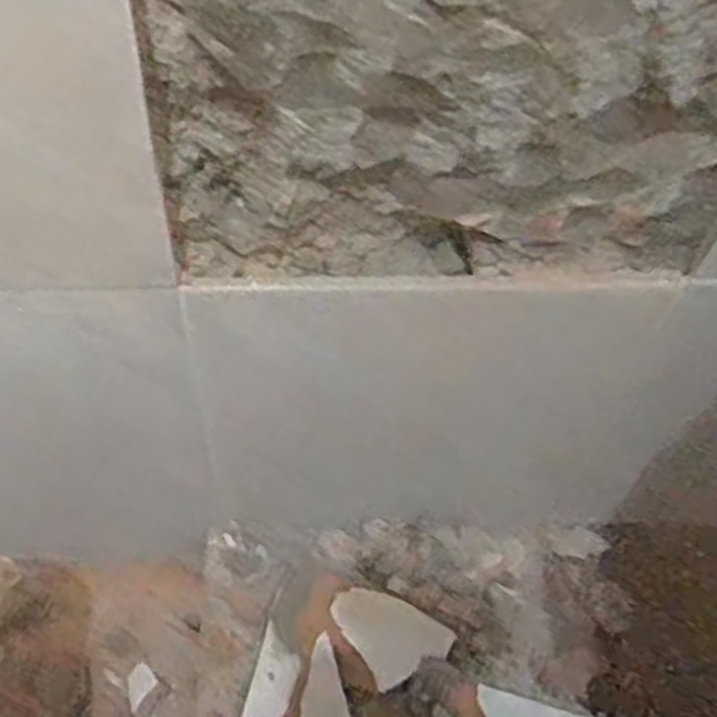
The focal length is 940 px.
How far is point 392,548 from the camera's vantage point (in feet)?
2.464

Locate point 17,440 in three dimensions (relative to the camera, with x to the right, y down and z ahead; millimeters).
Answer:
(-305, 73, 810)

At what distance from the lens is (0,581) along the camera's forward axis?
787 mm

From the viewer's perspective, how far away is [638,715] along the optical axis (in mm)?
679

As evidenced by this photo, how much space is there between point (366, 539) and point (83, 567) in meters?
0.255

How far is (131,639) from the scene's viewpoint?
77.5 centimetres

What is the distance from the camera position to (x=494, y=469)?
77.4 cm

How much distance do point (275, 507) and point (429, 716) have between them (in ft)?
0.723

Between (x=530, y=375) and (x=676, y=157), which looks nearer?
(x=676, y=157)

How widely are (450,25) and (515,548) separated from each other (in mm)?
475

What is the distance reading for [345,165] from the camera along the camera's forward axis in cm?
43.3

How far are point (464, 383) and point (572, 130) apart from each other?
0.417m

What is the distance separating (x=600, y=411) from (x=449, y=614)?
0.200 metres

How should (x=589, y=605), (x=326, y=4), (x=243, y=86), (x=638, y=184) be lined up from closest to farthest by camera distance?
(x=326, y=4) → (x=243, y=86) → (x=638, y=184) → (x=589, y=605)

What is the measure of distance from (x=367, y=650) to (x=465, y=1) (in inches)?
18.79

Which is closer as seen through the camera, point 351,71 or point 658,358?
point 351,71

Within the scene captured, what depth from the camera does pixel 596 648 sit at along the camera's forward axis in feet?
2.383

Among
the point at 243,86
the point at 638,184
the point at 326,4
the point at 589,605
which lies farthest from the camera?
the point at 589,605

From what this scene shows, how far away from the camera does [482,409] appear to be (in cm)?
79.9

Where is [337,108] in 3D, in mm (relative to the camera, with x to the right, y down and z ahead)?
(-10, -105, 403)

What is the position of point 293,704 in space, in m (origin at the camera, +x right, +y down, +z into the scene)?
(-0.046, 0.244, 0.650)

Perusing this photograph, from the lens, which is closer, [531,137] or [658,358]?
[531,137]

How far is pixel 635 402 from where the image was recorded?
0.758 metres
